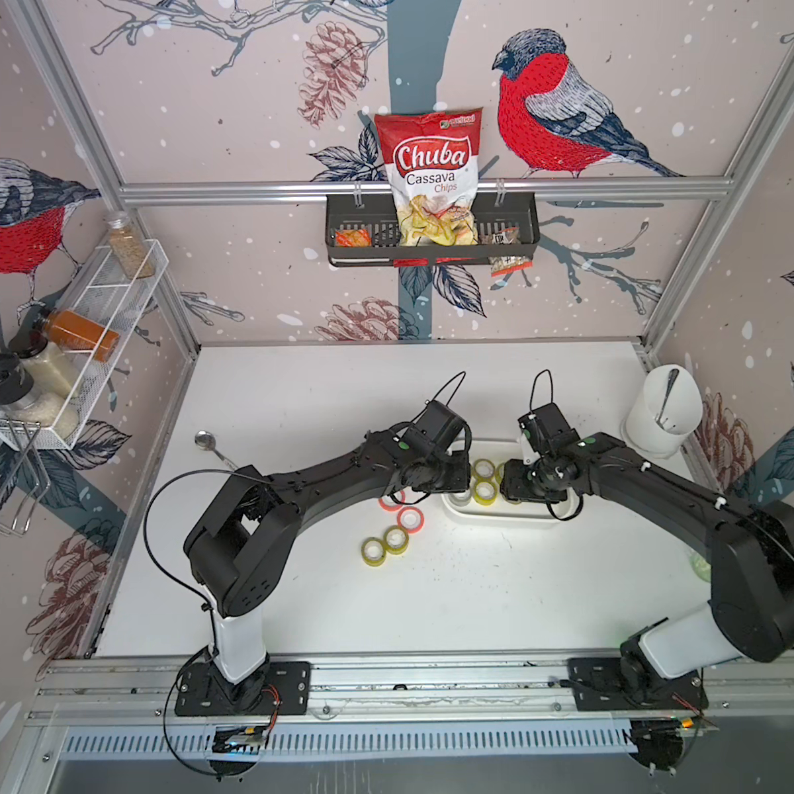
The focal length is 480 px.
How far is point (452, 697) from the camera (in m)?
0.740
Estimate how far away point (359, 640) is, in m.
0.797
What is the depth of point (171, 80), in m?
0.813
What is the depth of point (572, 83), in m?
0.833
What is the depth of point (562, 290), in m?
1.186
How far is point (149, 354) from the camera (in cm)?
111.3
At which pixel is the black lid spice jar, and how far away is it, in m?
(7, 380), 0.584 m
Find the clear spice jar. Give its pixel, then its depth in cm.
(132, 243), 85.8 cm
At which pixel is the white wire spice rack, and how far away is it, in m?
(50, 404), 0.644 m
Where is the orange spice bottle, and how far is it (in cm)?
(65, 328), 72.0 cm
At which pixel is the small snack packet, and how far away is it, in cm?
(497, 266), 91.2 cm
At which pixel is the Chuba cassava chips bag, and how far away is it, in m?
(431, 157), 0.820 m
